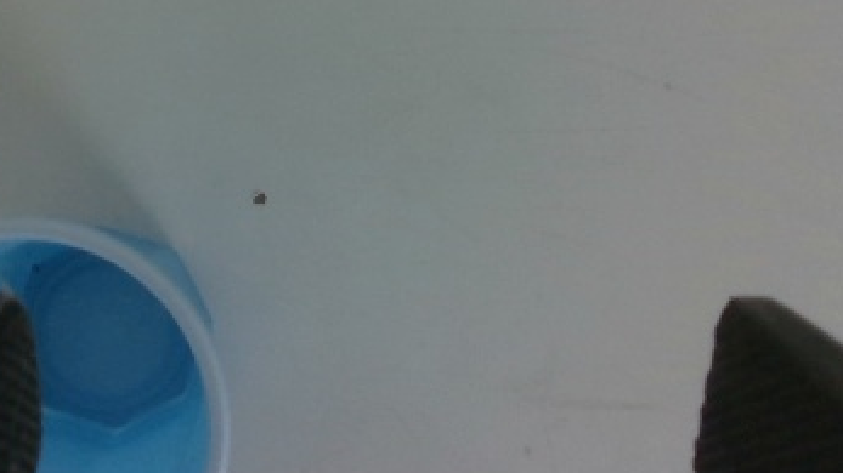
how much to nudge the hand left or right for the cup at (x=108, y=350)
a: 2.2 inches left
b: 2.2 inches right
a: 2.2 inches left

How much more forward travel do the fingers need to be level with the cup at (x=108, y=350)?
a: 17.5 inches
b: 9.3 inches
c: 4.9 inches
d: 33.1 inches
c: 4.9 inches

